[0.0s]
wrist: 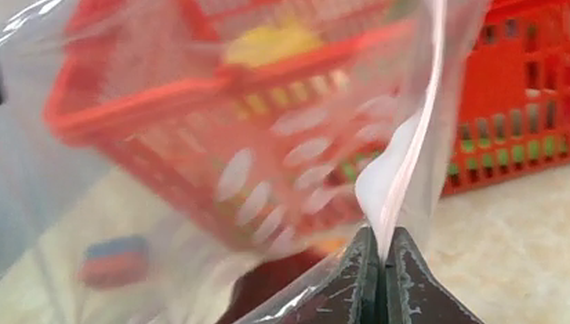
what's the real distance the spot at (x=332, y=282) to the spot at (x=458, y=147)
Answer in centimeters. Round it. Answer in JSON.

{"value_cm": 42}

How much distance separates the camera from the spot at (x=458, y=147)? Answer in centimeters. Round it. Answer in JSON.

{"value_cm": 50}

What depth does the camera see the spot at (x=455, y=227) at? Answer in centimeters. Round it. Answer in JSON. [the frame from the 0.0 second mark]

{"value_cm": 55}

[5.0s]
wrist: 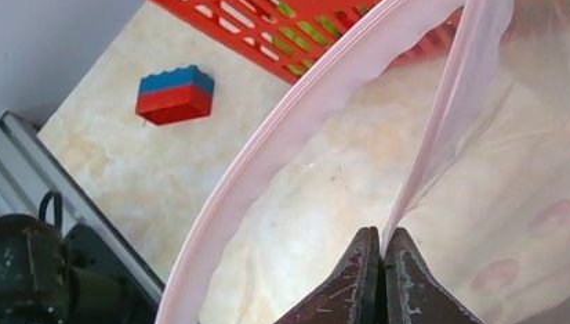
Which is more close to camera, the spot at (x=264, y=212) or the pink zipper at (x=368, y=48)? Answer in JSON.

{"value": "pink zipper at (x=368, y=48)"}

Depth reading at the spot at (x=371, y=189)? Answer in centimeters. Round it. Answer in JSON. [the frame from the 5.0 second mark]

{"value_cm": 48}

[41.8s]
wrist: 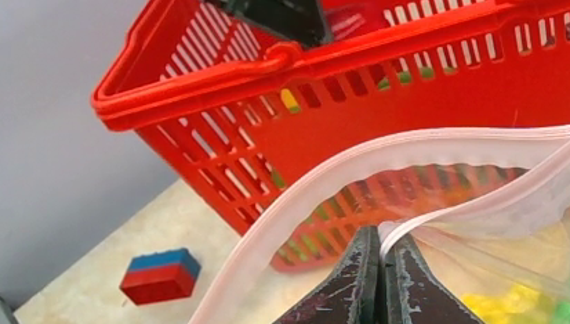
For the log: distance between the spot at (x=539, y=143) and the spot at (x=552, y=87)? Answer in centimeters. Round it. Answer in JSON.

{"value_cm": 25}

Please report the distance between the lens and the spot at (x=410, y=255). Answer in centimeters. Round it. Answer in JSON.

{"value_cm": 12}

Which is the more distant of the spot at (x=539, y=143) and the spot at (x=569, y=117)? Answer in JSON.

{"value": "spot at (x=569, y=117)"}

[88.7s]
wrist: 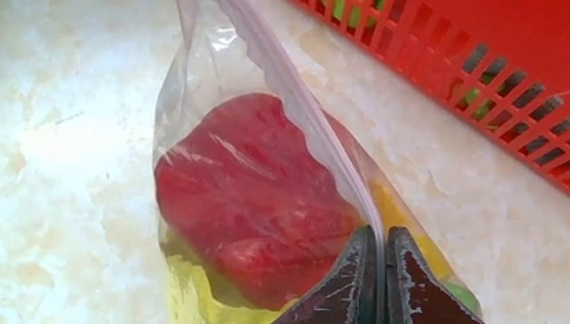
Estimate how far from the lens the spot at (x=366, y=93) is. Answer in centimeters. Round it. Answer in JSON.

{"value_cm": 47}

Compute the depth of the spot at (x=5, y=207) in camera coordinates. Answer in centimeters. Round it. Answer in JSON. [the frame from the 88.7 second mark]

{"value_cm": 42}

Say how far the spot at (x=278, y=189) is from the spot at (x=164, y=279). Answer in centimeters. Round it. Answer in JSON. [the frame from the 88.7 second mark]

{"value_cm": 22}

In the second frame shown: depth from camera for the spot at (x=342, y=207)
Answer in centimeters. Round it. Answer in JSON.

{"value_cm": 48}

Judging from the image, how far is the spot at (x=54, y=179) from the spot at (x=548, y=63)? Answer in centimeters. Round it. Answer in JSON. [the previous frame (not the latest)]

{"value_cm": 61}

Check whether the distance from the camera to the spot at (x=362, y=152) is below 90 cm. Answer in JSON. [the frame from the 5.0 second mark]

{"value": true}

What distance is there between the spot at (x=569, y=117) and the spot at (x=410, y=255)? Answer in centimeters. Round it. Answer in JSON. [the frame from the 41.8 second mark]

{"value_cm": 33}

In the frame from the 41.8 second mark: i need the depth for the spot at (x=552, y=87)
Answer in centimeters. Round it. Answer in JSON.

{"value_cm": 38}

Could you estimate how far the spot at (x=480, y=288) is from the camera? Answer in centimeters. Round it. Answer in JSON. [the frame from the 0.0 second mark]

{"value_cm": 50}

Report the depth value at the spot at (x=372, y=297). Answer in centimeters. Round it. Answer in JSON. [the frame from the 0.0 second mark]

{"value_cm": 10}

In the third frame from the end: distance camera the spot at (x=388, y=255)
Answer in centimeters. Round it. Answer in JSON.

{"value_cm": 12}

